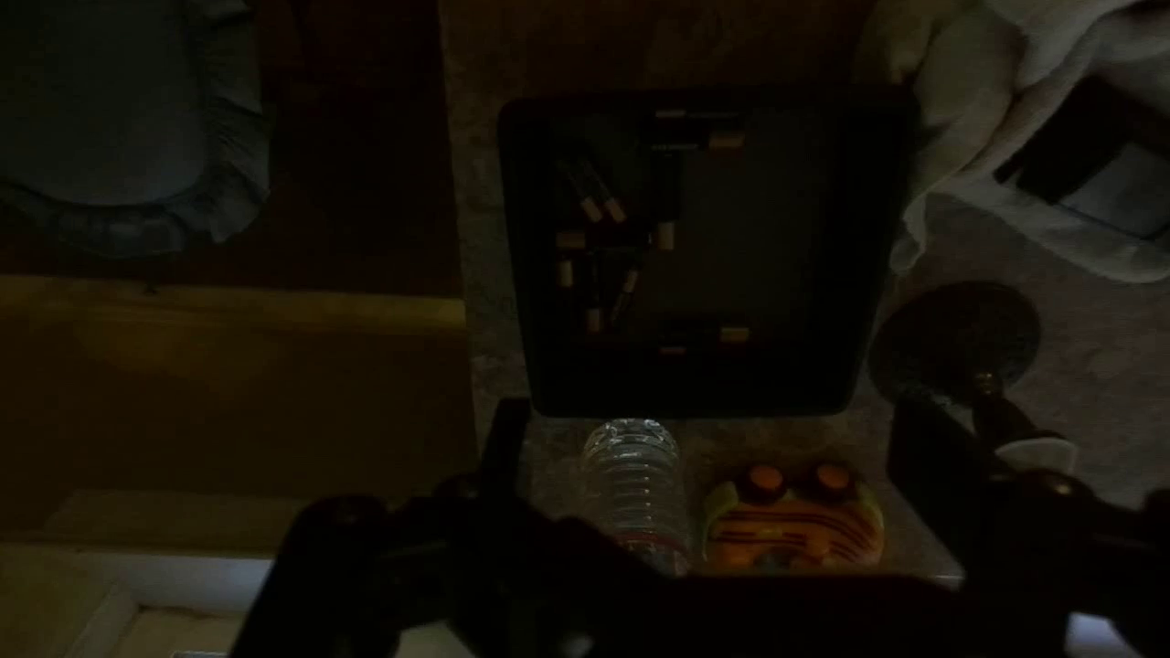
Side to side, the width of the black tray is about 6.8 in.
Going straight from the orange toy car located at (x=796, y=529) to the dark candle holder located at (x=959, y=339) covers 5.9 in.
